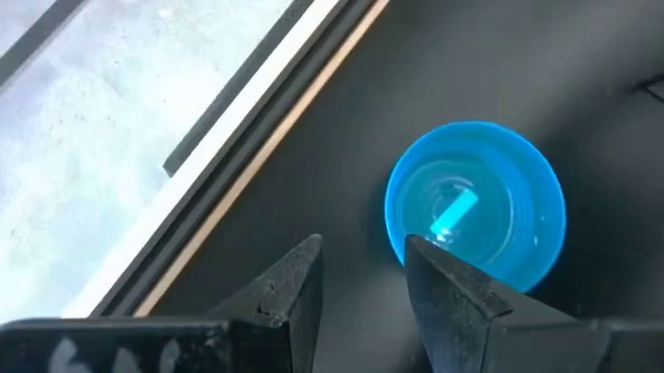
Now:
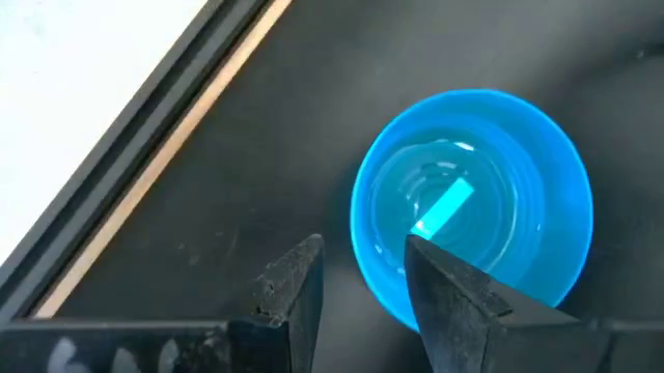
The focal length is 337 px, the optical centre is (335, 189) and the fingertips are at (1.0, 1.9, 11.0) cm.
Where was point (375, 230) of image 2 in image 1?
[403, 231]
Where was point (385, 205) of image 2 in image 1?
[409, 211]
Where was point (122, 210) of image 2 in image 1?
[212, 221]
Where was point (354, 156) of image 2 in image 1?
[384, 174]
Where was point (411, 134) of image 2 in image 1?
[426, 155]
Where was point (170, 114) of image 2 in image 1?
[253, 147]
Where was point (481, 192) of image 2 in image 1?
[484, 200]
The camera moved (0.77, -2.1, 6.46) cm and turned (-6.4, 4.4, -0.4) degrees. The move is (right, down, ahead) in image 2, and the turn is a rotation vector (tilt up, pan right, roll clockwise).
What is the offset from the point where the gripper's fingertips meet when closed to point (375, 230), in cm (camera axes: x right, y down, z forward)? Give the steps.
Match in image 1: (403, 231)
Lens distortion: small
Without the rotation = (403, 231) rotated by (6.4, -4.4, 0.4) degrees = (376, 193)
Disparity in y = 193 - 230 = -37 px
Pixels from centre = 193 - 189 = 4 px
Depth = (focal length * move down - pixels from centre * move ahead) / disparity = (337 * (-2.1) - 4 * 6.46) / (-37) = (-707.7 - 25.84) / (-37) = -733.54 / (-37) = 19.8 cm
Right of the camera = (x - centre x) * depth / focal length = (375 - 335) * 19.8 / 337 = 2.4 cm
Down from the camera = (y - centre y) * depth / focal length = (230 - 189) * 19.8 / 337 = 2.4 cm
Offset = (right, down, depth) - fingertips = (2.4, 2.4, 19.8) - (1.0, 1.9, 11.0) = (1.4, 0.5, 8.8) cm
Between the fingers? no
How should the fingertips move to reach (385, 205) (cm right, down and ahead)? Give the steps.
Match in image 1: (409, 211)
Lens distortion: small
Without the rotation = (409, 211) rotated by (6.4, -4.4, 0.4) degrees = (382, 174)
Disparity in y = 174 - 205 = -31 px
Pixels from centre = 174 - 189 = -15 px
Depth = (focal length * move down - pixels from centre * move ahead) / disparity = (337 * (-2.1) - (-15) * 6.46) / (-31) = (-707.7 - (-96.9)) / (-31) = -610.8 / (-31) = 19.7 cm
Right of the camera = (x - centre x) * depth / focal length = (385 - 335) * 19.7 / 337 = 2.9 cm
Down from the camera = (y - centre y) * depth / focal length = (205 - 189) * 19.7 / 337 = 0.9 cm
Offset = (right, down, depth) - fingertips = (2.9, 0.9, 19.7) - (1.0, 1.9, 11.0) = (1.9, -1.0, 8.7) cm
Between the fingers? no
